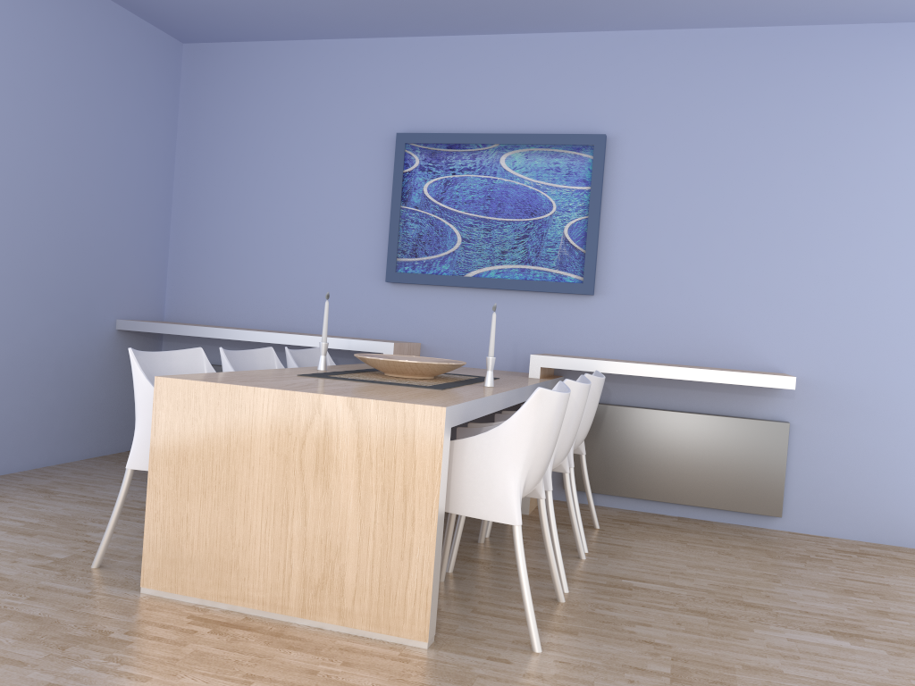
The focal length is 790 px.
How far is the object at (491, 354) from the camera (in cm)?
328.6
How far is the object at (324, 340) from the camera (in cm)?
349.6
